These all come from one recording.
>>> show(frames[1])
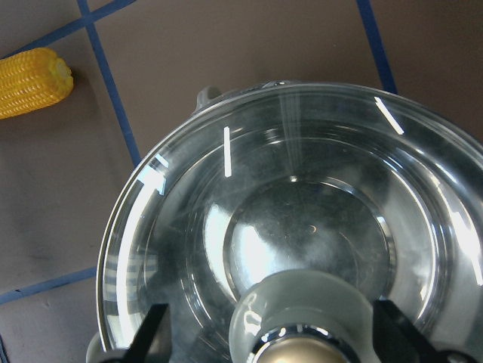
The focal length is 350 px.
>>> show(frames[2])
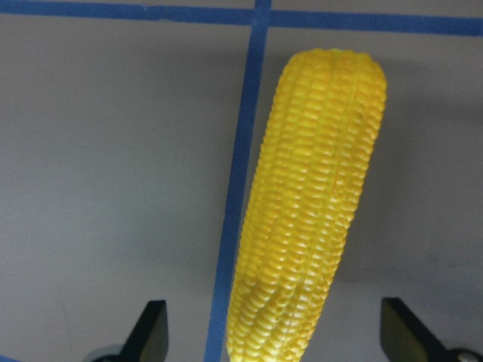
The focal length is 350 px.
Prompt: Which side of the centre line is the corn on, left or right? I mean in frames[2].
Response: Right.

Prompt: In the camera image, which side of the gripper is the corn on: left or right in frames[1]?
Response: Left.

